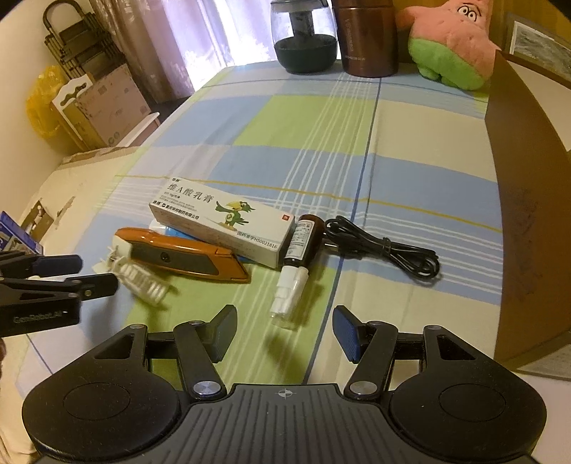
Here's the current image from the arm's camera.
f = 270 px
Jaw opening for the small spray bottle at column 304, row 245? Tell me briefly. Around 0.020 m, I'd say.
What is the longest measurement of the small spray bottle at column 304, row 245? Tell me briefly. About 0.091 m, I think.
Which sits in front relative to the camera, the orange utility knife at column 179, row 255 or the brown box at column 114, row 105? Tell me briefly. Should be the orange utility knife.
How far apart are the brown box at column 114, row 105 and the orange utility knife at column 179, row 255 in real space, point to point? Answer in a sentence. I'd say 1.543 m.
